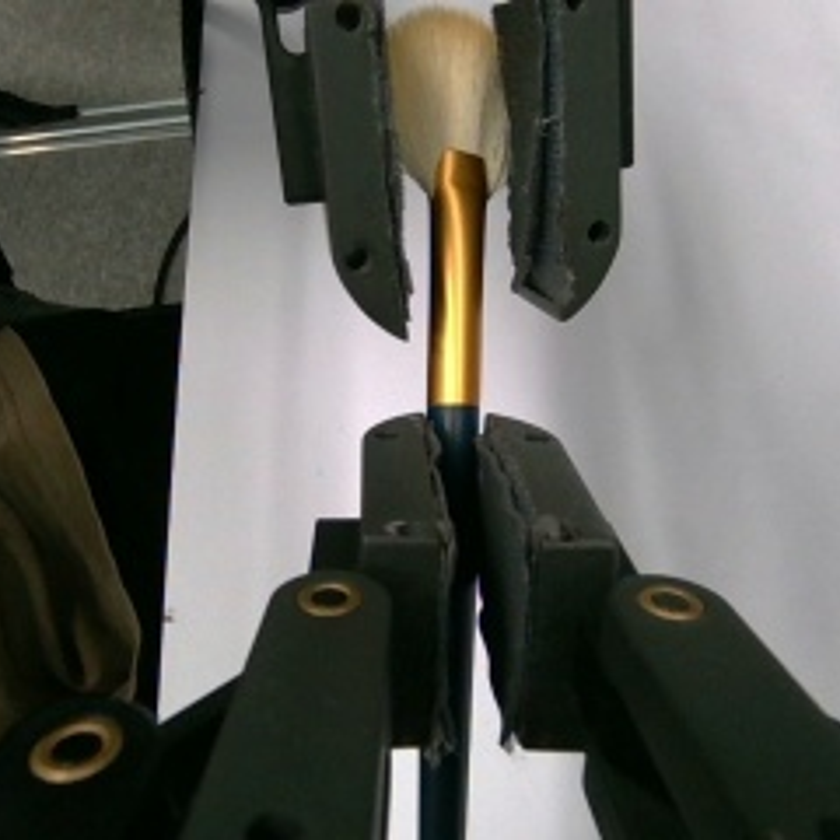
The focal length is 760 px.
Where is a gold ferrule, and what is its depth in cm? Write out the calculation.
Pixel: (456, 201)
Edges: (454, 404), (459, 152)
Size in pixels = sqrt((459 - 454)^2 + (404 - 152)^2) = 252 px
Actual size: about 3.1 cm
Distance = focal length * actual size / size in pixels = 760 * 3.1 / 252 = 9.3 cm
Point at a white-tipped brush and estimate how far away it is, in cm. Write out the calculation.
Pixel: (442, 40)
Edges: (392, 105), (503, 95)
Size in pixels = sqrt((503 - 392)^2 + (105 - 95)^2) = 111 px
Actual size: about 1.4 cm
Distance = focal length * actual size / size in pixels = 760 * 1.4 / 111 = 9.6 cm
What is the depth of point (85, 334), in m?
0.365
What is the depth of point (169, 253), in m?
1.050
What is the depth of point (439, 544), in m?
0.070
